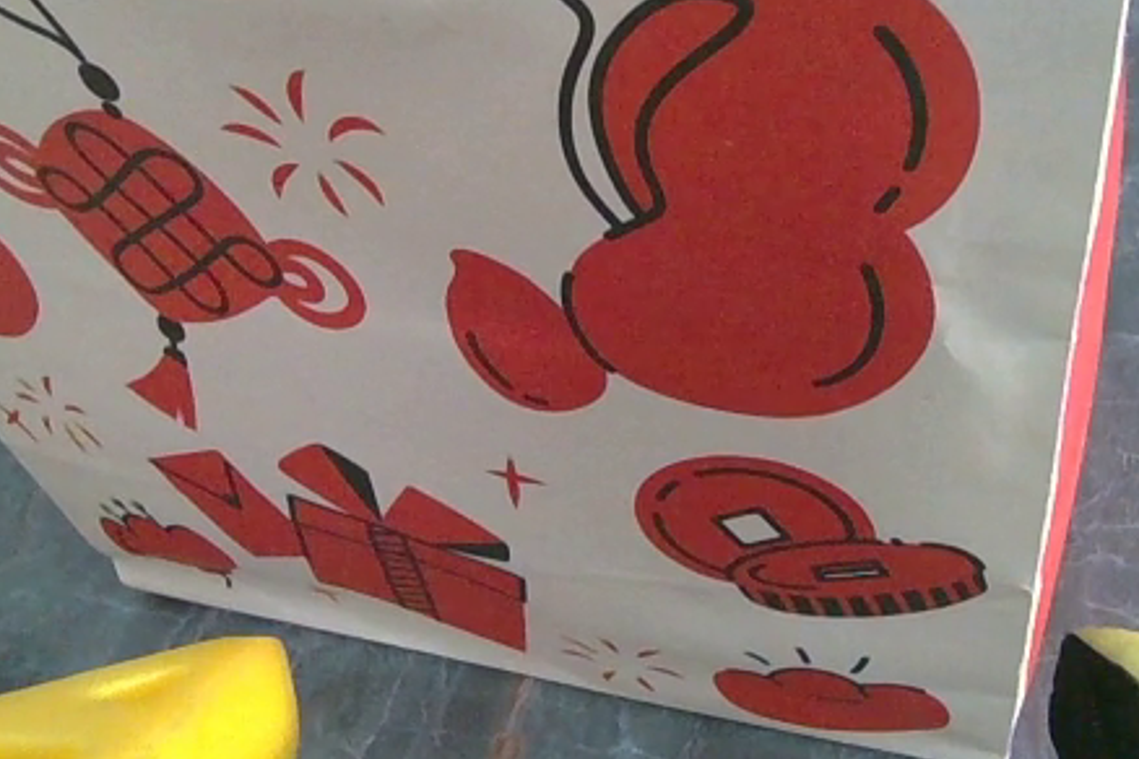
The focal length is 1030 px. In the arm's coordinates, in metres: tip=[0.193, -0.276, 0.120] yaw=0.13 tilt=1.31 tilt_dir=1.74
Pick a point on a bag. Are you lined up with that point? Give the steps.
Bag: pixel (479, 157)
Where the gripper would land, going straight down: below the picture
Gap right in the picture ≈ -0.014 m
Gap up in the picture ≈ 0.046 m
Picture right, in the arm's axes = (cos(yaw), sin(yaw)) = (cos(0.13), sin(0.13)) = (0.992, 0.130)
Picture up, in the arm's axes = (-sin(yaw), cos(yaw)) = (-0.130, 0.992)
Move = gap right × picture right + gap up × picture up = -0.014 × (0.992, 0.130) + 0.046 × (-0.130, 0.992) = (-0.020, 0.044) m
New position = tip + move = (0.193, -0.276) + (-0.020, 0.044) = (0.173, -0.232) m
Distance to move = √((-0.020)² + 0.044²) = 0.048 m
Lined up (within 0.02 m)? 0.048 ≥ 0.02, so no
